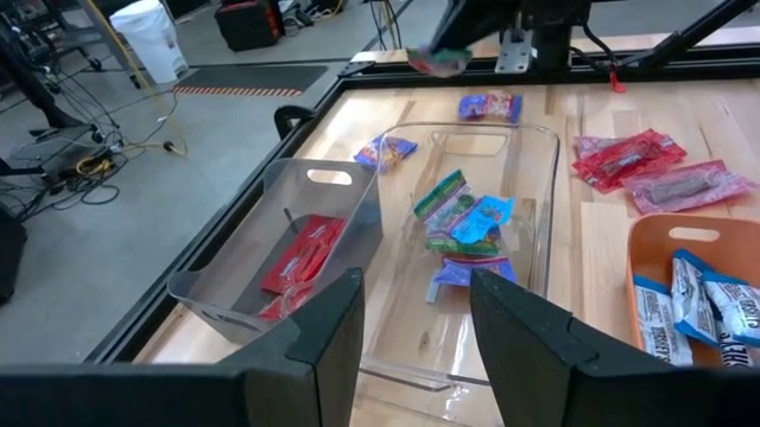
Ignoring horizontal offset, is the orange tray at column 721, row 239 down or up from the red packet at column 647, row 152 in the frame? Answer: down
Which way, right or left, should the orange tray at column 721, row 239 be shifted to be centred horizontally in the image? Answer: left
